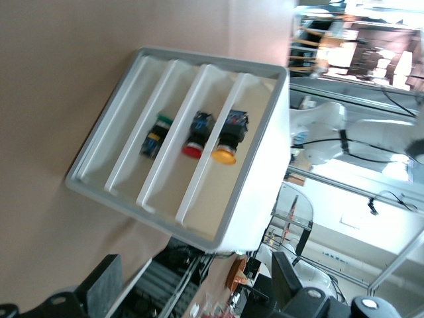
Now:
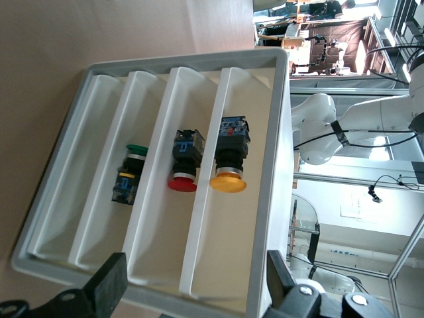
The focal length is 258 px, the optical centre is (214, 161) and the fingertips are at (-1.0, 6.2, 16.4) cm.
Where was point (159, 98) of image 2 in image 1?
[189, 84]
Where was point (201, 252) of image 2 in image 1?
[194, 200]
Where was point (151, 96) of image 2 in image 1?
[183, 81]
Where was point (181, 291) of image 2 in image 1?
[176, 220]
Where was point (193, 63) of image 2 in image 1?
[219, 63]
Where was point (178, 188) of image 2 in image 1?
[189, 153]
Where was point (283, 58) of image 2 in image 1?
[285, 76]
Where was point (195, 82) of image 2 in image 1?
[218, 78]
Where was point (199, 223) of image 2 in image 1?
[197, 180]
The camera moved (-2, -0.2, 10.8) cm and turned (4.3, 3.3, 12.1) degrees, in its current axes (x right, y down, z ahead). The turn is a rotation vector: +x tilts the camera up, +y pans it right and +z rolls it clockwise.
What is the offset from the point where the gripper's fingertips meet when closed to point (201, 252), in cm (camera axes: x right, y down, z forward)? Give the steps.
In image 1: (194, 200)
Lens distortion: small
Without the rotation = (194, 200) rotated by (-4.3, -3.3, -12.1) degrees = (190, 225)
Parallax in y = 225 - 252 = -27 px
Pixels from centre = 225 - 161 = 64 px
Depth = (focal length × move down - pixels from centre × move ahead) / parallax = (258 × (-0.2) - 64 × 10.8) / (-27) = (-51.6 - 691.2) / (-27) = -742.8 / (-27) = 27.5 cm
Right of the camera = (x - centre x) × depth / focal length = (201 - 214) × 27.5 / 258 = -1.4 cm
Down from the camera = (y - centre y) × depth / focal length = (252 - 161) × 27.5 / 258 = 9.7 cm
From the fingertips = (right, down, depth) - fingertips = (-1.4, 9.7, 27.5) - (-1.0, 6.2, 16.4) = (-0.4, 3.5, 11.1) cm
Between the fingers? no
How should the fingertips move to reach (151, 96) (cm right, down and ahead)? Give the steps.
In image 1: (183, 81)
Lens distortion: small, but the parallax is too slight for a reliable depth
Depth by eye ≈ 35.9 cm
Right of the camera ≈ -8.8 cm
Down from the camera ≈ -9.2 cm
From the fingertips = (right, down, depth) - fingertips = (-8.8, -9.2, 35.9) - (-1.0, 6.2, 16.4) = (-7.8, -15.4, 19.5) cm
Between the fingers? no
